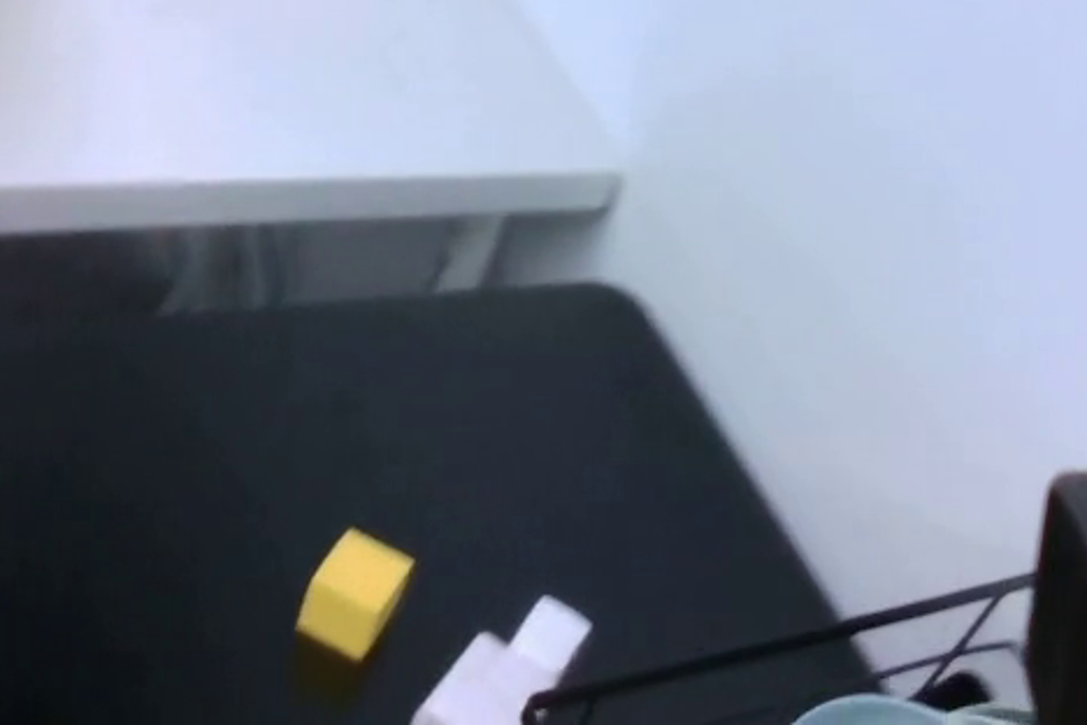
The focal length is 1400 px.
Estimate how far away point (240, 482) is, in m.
0.71
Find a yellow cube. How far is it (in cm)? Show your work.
Location: (356, 586)
Endpoints: (317, 574), (389, 612)
Span in the image = √((389 - 317)² + (612 - 574)²) = 81 px
Real span ≈ 3.7 cm
Distance from the camera = focal length · real span / span in the image = 1400 · 3.7 / 81 = 64.0 cm
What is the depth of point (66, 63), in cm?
90.9
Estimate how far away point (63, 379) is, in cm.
72.4
